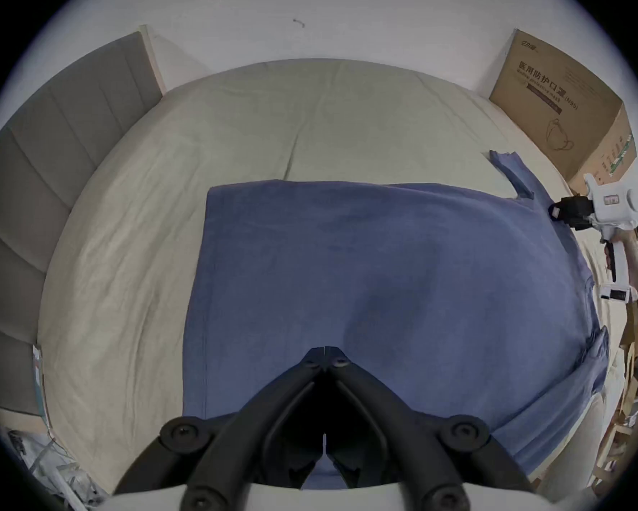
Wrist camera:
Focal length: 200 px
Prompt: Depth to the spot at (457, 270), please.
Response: ~16.4 cm

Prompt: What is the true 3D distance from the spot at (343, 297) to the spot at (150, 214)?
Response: ~24.4 cm

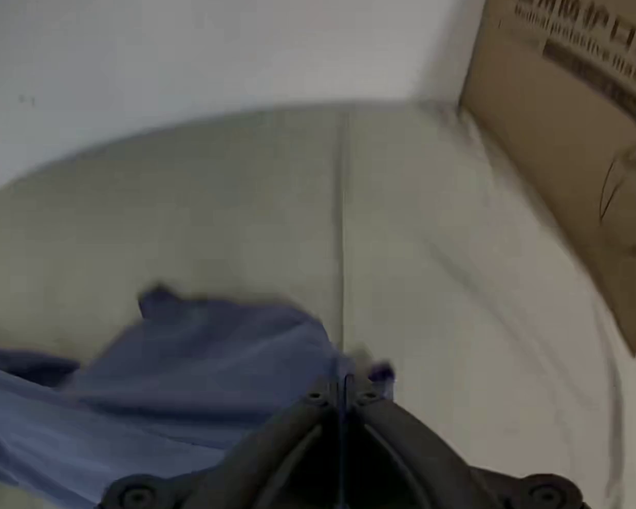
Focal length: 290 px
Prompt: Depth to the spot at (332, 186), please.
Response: ~34.9 cm

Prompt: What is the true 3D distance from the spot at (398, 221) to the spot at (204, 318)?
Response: ~22.2 cm

